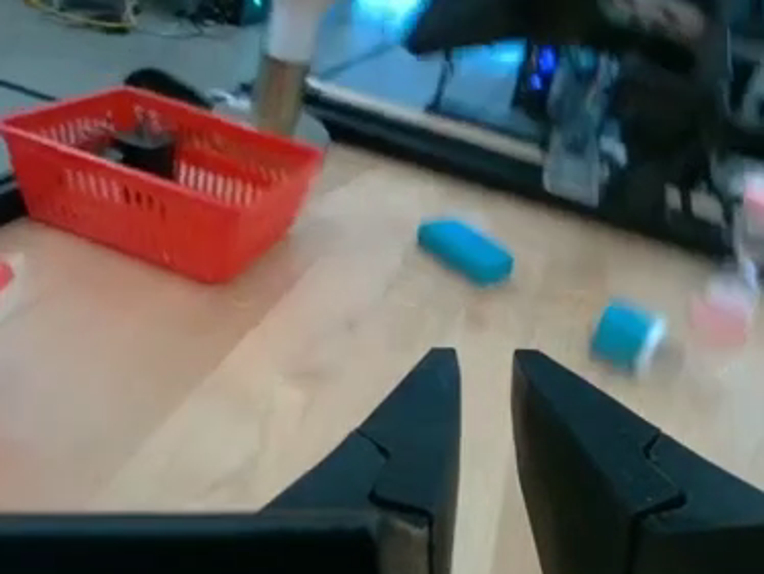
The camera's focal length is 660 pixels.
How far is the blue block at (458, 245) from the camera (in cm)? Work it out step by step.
True span ≈ 6.7 cm
Opposite edges: (424, 224), (507, 276)
Span in the image = √((507 - 424)² + (276 - 224)²) = 98 px
Depth = focal length · true span / span in the image = 660 · 6.7 / 98 = 45.1 cm
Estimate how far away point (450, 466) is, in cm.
7.3
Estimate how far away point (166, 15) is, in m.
3.928
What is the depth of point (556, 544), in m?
0.083
